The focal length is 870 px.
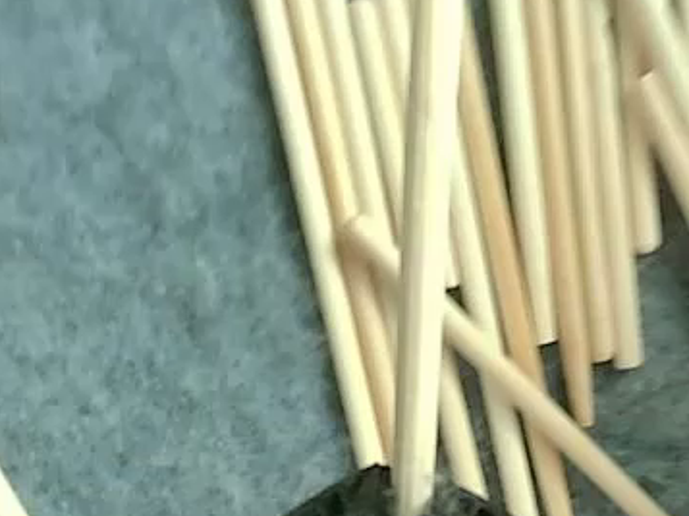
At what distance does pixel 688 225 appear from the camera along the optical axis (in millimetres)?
173

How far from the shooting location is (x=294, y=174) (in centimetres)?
17.3

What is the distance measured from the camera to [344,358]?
0.173 meters

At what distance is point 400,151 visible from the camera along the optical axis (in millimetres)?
172

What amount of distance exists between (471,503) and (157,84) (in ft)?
0.337

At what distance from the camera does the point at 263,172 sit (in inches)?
6.95

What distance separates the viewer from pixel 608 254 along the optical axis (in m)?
0.172

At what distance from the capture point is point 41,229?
178mm

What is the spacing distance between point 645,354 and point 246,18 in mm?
104

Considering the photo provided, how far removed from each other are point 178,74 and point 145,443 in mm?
72

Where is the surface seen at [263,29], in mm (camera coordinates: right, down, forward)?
(-15, -43, 172)

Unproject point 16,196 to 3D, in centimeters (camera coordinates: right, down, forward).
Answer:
(-6.1, -1.1, 17.8)

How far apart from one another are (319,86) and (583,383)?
0.258 ft

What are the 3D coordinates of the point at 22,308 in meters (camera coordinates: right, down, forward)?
(-0.061, 0.010, 0.179)

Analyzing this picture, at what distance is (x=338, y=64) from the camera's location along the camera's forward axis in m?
0.171

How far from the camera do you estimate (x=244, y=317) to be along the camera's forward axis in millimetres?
177

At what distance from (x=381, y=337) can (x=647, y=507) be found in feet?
0.217

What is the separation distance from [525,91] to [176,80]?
0.220 ft
